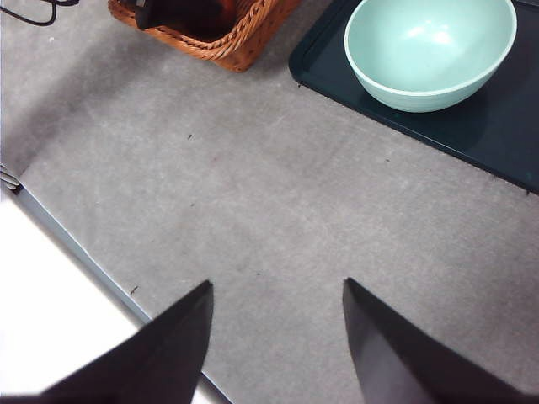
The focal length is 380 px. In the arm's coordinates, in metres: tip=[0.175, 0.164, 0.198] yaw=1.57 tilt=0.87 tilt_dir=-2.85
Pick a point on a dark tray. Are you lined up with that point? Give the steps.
Dark tray: pixel (505, 135)
Spot straight below the gripper: (356, 344)
Offset right in the image ≈ 0.128 m
Offset up in the image ≈ 0.148 m
Image right, in the arm's axes = (cos(yaw), sin(yaw)) = (cos(1.57), sin(1.57)) = (0.001, 1.000)
Image up, in the arm's axes = (-sin(yaw), cos(yaw)) = (-1.000, 0.001)
Move = offset right · image right + offset up · image up = 0.128 · (0.001, 1.000) + 0.148 · (-1.000, 0.001) = (-0.148, 0.128) m
Target = tip + move = (0.175, 0.164) + (-0.148, 0.128) = (0.027, 0.292) m
Distance to move = √((-0.148)² + 0.128²) = 0.196 m
Lined up (within 0.02 m)? 0.196 ≥ 0.02, so no
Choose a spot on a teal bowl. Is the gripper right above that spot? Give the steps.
Teal bowl: pixel (429, 50)
Spot straight below the gripper: (356, 344)
Offset right in the image ≈ 0.088 m
Offset up in the image ≈ 0.243 m
Image right, in the arm's axes = (cos(yaw), sin(yaw)) = (cos(1.57), sin(1.57)) = (0.001, 1.000)
Image up, in the arm's axes = (-sin(yaw), cos(yaw)) = (-1.000, 0.001)
Move = offset right · image right + offset up · image up = 0.088 · (0.001, 1.000) + 0.243 · (-1.000, 0.001) = (-0.243, 0.088) m
Target = tip + move = (0.175, 0.164) + (-0.243, 0.088) = (-0.068, 0.252) m
Distance to move = √((-0.243)² + 0.088²) = 0.258 m
Lined up (within 0.02 m)? 0.258 ≥ 0.02, so no
